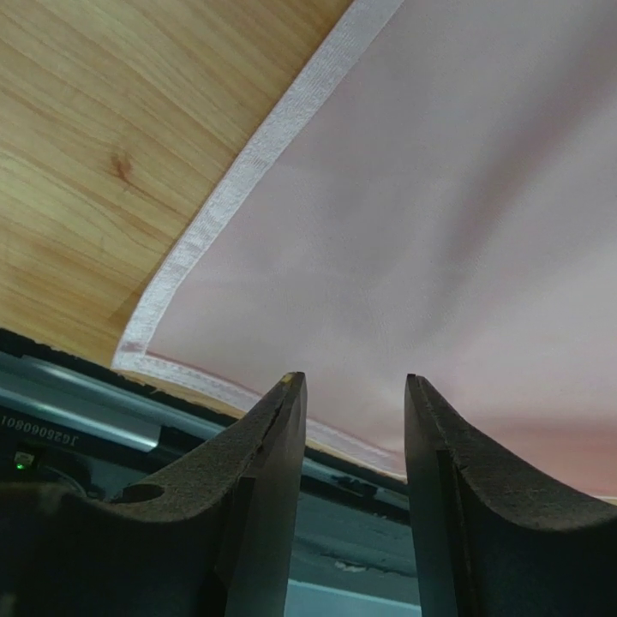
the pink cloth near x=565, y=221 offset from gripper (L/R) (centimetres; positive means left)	-6.1
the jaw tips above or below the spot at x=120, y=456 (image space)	above
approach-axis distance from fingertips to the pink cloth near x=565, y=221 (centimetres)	4.5
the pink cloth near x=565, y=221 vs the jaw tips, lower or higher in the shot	higher
